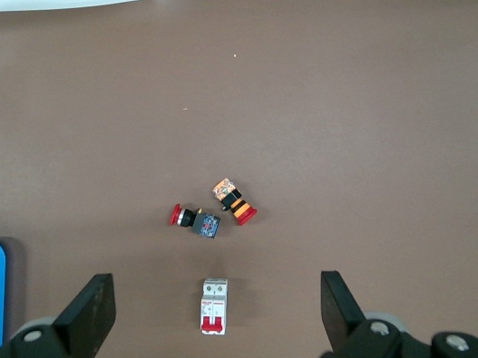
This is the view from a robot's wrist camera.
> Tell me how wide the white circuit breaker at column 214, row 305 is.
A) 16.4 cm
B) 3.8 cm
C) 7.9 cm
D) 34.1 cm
B)
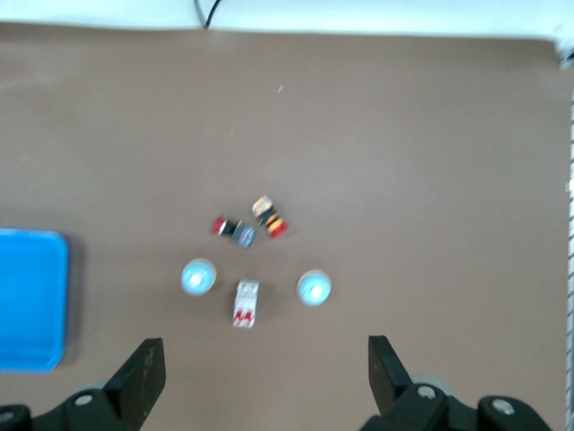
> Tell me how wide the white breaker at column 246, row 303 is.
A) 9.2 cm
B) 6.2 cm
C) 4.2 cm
C)
